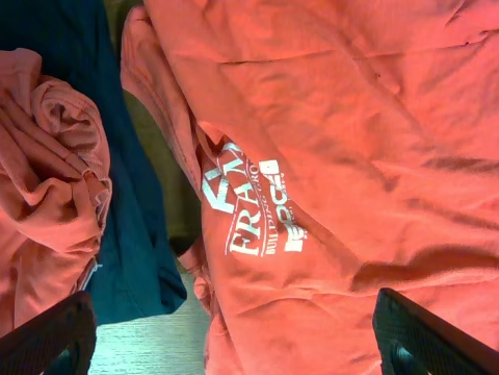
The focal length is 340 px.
fingertip advance needed to reach the orange garment seen at [8, 183]: 114 mm
the orange garment seen at [8, 183] lateral offset from the fingertips: 139 mm left
